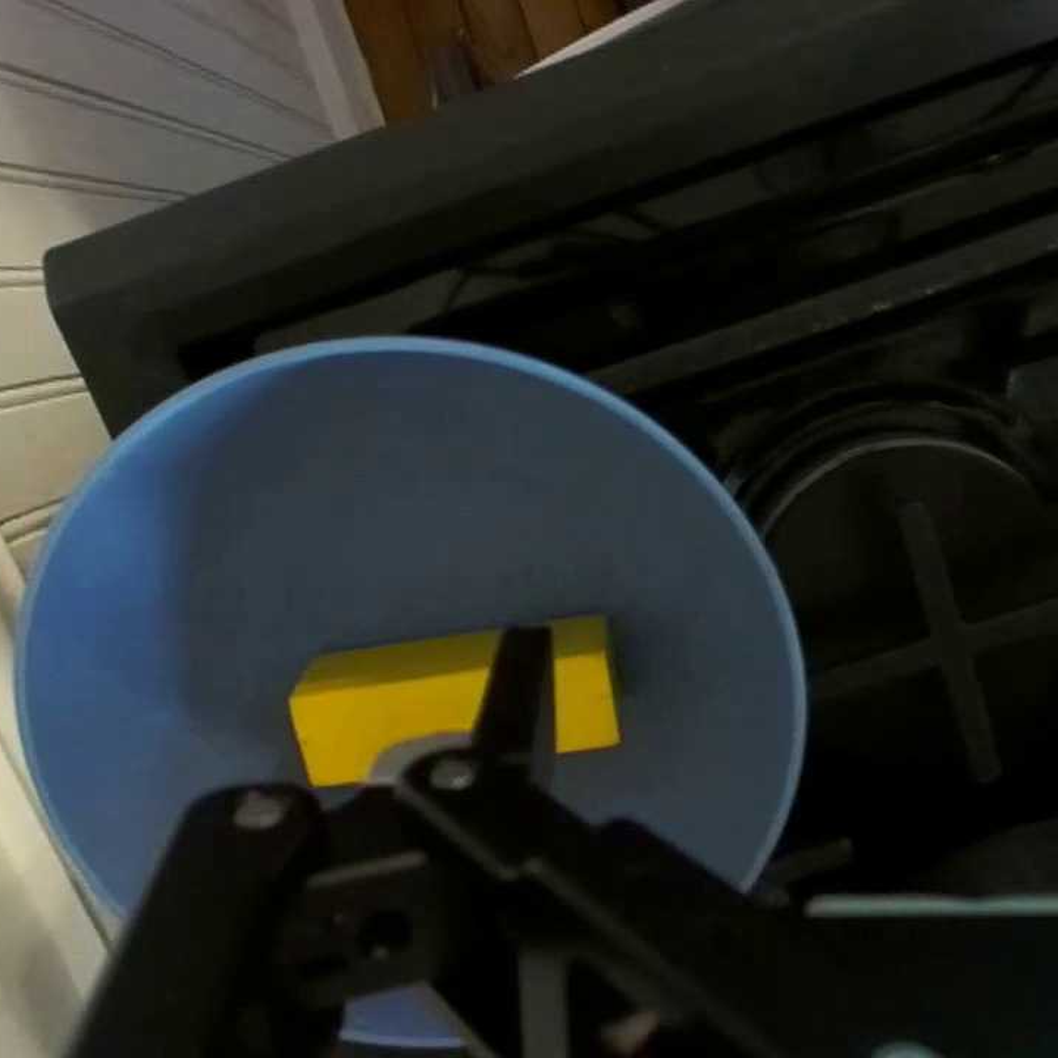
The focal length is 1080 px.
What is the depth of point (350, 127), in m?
1.068
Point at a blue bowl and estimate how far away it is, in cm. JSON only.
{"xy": [391, 490], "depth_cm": 27.0}
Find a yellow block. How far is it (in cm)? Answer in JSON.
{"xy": [378, 695], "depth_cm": 27.2}
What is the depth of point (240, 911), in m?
0.093
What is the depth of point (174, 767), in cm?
27.3
